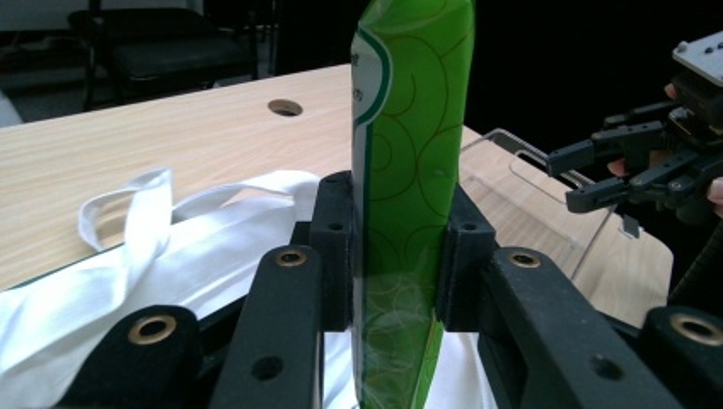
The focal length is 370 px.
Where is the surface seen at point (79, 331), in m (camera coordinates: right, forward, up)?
(-0.115, 0.151, -0.053)

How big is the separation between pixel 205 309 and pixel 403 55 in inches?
7.90

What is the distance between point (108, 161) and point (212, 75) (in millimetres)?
791

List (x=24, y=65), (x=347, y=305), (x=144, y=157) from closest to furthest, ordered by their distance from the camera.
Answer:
(x=347, y=305) < (x=144, y=157) < (x=24, y=65)

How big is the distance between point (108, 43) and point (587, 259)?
114.9cm

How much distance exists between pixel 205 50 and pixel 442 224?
116.0 centimetres

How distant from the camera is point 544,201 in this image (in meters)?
0.499

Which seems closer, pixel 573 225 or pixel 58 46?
pixel 573 225

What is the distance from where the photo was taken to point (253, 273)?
0.236 metres

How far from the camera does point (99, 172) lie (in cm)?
34.7

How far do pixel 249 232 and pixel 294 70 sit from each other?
4.767 ft

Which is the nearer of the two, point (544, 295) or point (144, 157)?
point (544, 295)

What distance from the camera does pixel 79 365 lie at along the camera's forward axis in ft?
0.558

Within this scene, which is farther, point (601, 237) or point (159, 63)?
point (159, 63)

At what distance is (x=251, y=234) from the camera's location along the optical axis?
23.3 cm

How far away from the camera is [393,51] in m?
0.069

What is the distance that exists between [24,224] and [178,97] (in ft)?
0.799

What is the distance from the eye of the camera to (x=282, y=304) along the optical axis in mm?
62

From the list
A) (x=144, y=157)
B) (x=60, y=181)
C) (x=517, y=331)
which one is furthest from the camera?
(x=144, y=157)

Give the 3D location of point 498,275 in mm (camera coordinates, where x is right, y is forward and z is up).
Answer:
(27, 73, -14)

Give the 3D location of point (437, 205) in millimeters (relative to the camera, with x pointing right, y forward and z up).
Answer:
(17, 81, 0)

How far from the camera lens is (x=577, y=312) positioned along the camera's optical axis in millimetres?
60

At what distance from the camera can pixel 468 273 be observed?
8.3 cm
